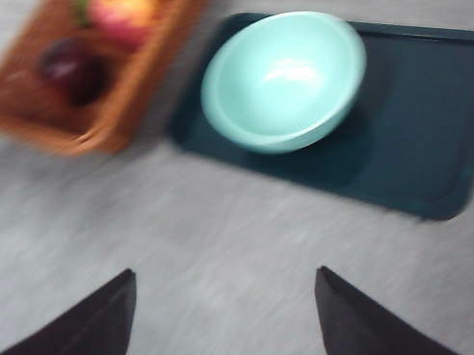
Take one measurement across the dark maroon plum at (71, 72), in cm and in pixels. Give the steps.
True size ≈ 5.0 cm
Edge pixels: (58, 87), (91, 52)
Size in pixels = √((91 − 58)² + (87 − 52)²) = 48 px
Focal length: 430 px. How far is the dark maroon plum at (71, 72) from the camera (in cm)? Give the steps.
Distance = focal length × true size / size in pixels = 430 × 5.0 / 48 = 44.8 cm
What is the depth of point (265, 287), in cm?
33.2
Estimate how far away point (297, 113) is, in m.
0.38
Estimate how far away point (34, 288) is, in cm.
40.8
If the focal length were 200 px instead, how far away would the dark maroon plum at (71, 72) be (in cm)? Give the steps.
Distance = focal length × true size / size in pixels = 200 × 5.0 / 48 = 20.8 cm
